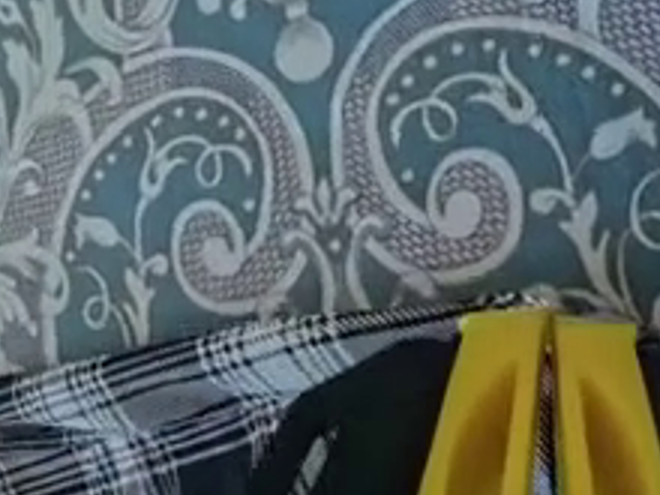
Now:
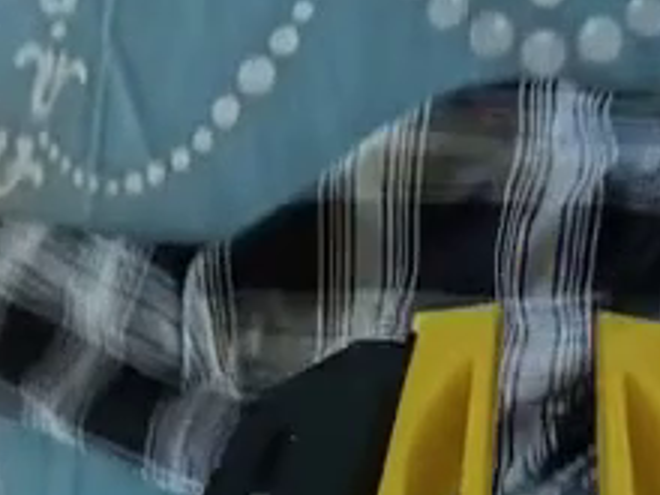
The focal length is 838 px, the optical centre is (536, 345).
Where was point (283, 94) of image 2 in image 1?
out of view
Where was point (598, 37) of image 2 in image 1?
out of view
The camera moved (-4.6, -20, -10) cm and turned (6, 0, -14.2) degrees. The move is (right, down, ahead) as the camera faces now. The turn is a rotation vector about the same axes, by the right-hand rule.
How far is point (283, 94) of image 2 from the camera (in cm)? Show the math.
Match in image 1: out of view, so can't triangulate
Depth ≈ 41.7 cm
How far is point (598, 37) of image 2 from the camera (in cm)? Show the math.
Match in image 1: out of view, so can't triangulate
Depth ≈ 38.6 cm
